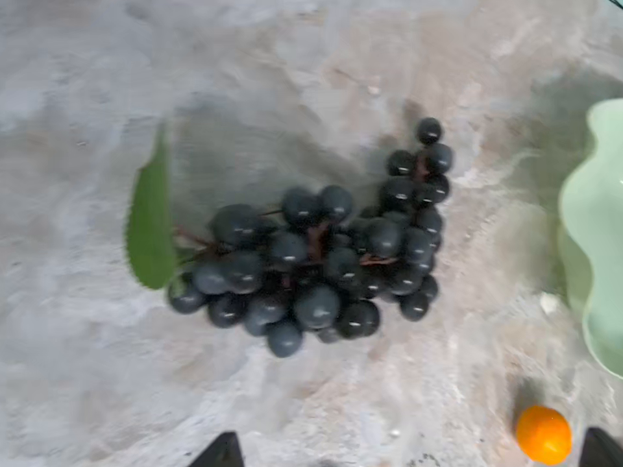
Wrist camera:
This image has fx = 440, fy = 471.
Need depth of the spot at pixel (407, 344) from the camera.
approximately 264 millimetres

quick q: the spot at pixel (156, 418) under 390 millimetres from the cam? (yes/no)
yes

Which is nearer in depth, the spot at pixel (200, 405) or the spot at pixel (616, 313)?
the spot at pixel (200, 405)

